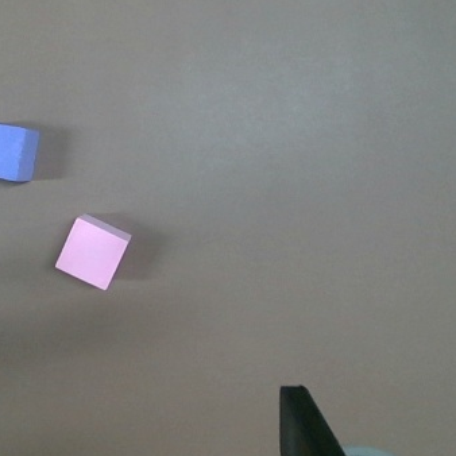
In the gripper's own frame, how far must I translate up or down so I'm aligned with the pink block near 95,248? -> down 3.6 centimeters
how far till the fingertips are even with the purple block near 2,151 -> about 40.8 centimeters
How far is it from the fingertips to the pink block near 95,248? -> about 41.1 centimeters
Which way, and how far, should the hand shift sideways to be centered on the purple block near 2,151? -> left 15.7 centimeters
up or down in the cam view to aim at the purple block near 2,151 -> up
